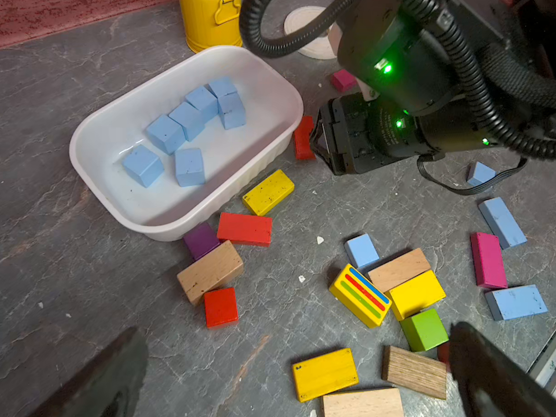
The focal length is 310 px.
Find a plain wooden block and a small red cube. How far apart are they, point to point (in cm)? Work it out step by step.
Plain wooden block: pixel (372, 408), depth: about 28.3 cm
Small red cube: pixel (221, 305), depth: about 29.5 cm
Offset across the image: about 16.6 cm
Depth offset = 29.5 - 28.3 = 1.2 cm
Total distance = sqrt(offset across the image^2 + depth offset^2) = sqrt(16.6^2 + 1.2^2) = 16.6 cm
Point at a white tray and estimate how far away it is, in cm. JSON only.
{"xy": [163, 210], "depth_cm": 35.9}
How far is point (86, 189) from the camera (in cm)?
36.1
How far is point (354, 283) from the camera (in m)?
0.321
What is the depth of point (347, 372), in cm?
29.4
